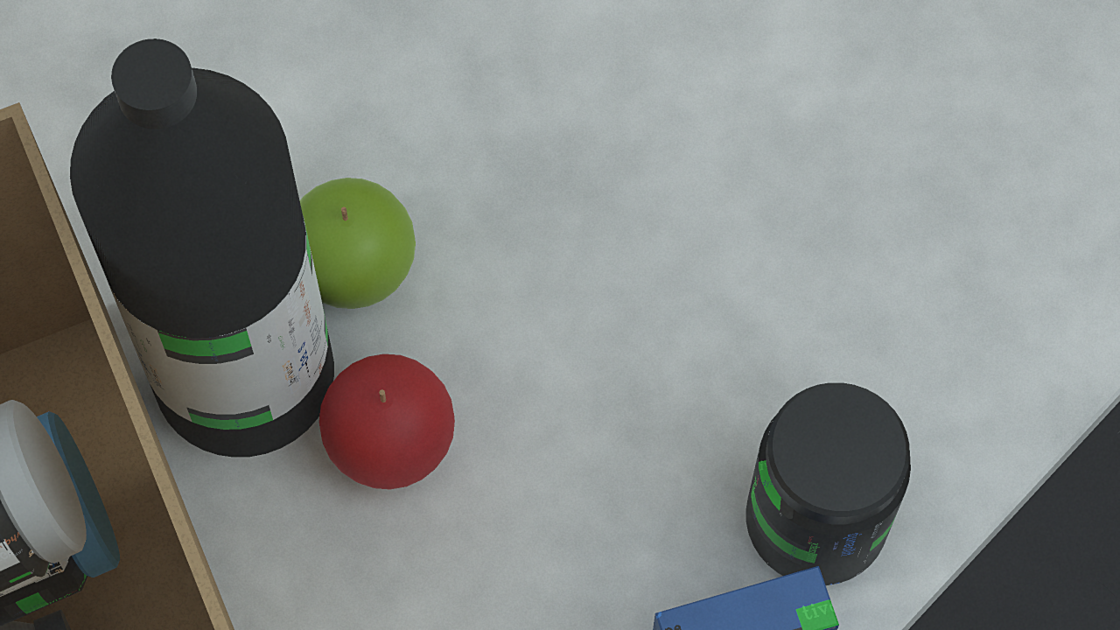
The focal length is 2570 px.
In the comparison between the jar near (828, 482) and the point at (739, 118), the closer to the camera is the jar near (828, 482).
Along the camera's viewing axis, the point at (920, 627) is 200 centimeters out.
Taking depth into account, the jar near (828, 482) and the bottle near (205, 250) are 29 centimeters apart.
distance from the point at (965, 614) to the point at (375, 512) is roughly 90 centimeters
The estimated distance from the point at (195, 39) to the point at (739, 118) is 28 centimeters.
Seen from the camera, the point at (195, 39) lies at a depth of 131 centimeters.
